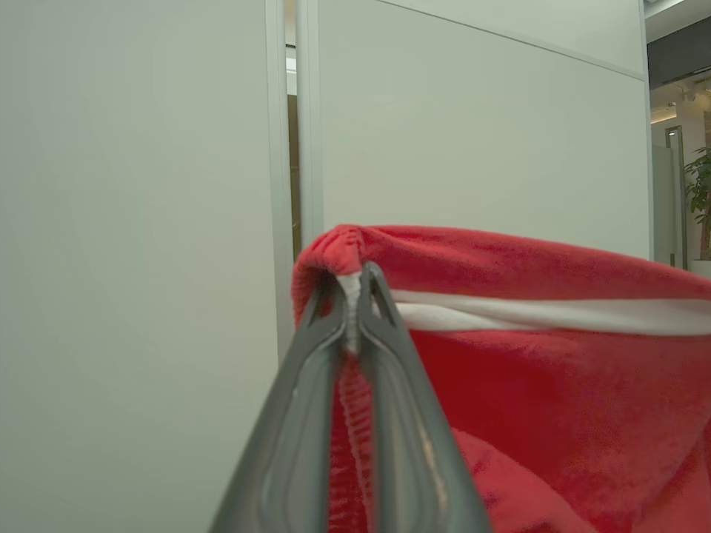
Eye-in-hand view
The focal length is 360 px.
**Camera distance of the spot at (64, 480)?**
44.8 centimetres

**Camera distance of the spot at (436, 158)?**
68.9 centimetres

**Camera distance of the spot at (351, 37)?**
59.8 centimetres

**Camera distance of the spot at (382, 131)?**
63.5 centimetres

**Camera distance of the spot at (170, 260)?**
49.2 centimetres

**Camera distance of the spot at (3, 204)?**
40.2 centimetres

